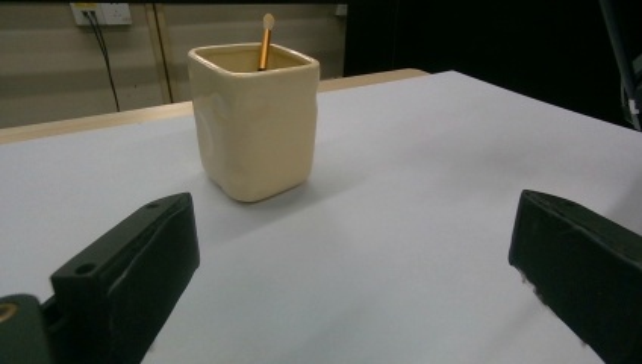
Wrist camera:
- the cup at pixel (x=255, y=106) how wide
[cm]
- 9.7 centimetres
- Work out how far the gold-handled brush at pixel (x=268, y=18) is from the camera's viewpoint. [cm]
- 28.5 centimetres
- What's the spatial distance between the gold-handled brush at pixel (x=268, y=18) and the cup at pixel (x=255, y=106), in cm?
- 10.7 centimetres
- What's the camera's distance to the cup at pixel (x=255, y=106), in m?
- 0.226 metres
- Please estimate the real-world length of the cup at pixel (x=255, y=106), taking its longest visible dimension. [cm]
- 13.7 centimetres
